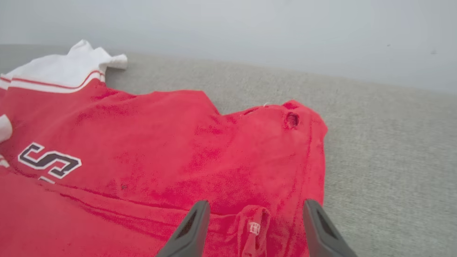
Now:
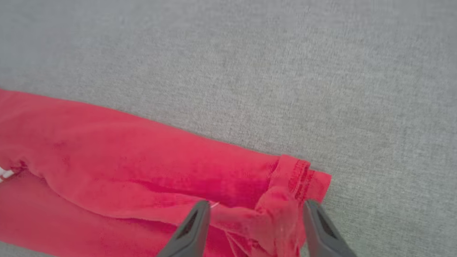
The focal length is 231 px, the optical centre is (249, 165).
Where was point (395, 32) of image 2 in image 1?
[368, 174]
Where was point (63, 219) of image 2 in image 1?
out of view
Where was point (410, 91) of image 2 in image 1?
[386, 248]
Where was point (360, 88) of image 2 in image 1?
hidden
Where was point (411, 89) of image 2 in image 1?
[387, 245]
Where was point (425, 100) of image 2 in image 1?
out of view
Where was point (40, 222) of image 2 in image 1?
out of view
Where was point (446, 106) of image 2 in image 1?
out of view
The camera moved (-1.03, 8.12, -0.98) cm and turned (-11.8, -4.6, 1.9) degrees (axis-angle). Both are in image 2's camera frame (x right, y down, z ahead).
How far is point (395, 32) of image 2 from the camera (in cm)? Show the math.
Match in image 1: (368, 174)
Lens distortion: too large to triangulate
Depth ≈ 19.7 cm
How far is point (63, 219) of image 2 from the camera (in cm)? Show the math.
Match in image 1: out of view, so can't triangulate
Depth ≈ 19.5 cm
